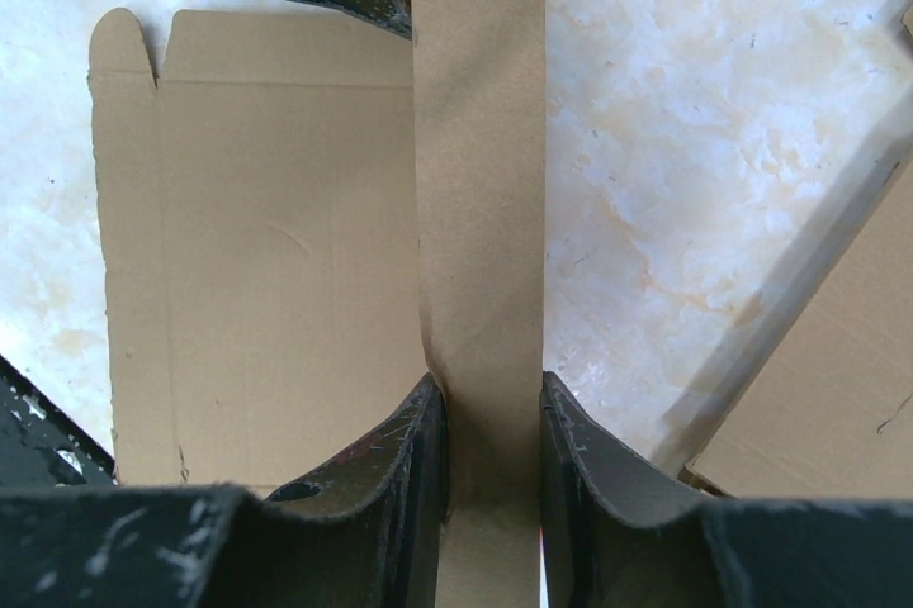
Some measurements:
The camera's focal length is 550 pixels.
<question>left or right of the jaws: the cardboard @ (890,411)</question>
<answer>right</answer>
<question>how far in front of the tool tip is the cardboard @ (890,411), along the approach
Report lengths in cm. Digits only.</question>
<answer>3.9</answer>
